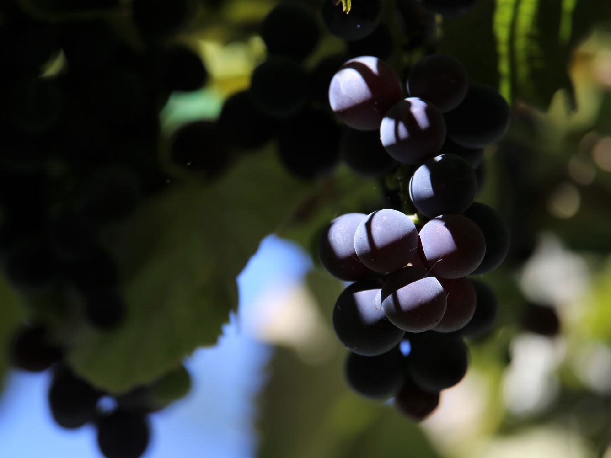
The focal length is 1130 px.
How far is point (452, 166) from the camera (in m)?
0.247
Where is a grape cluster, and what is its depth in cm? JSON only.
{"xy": [421, 241], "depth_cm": 24.8}
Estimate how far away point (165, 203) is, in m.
0.367
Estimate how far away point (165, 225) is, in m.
0.367
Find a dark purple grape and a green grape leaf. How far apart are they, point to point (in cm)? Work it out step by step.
Dark purple grape: at (364, 320), depth ~ 24.8 cm
Green grape leaf: at (187, 270), depth ~ 35.9 cm
Difference in the image plane ~ 4.8 cm
Depth difference = 35.9 - 24.8 = 11.1 cm
Distance = sqrt(difference in the image plane**2 + depth difference**2) = sqrt(4.8**2 + 11.1**2) = 12.1 cm
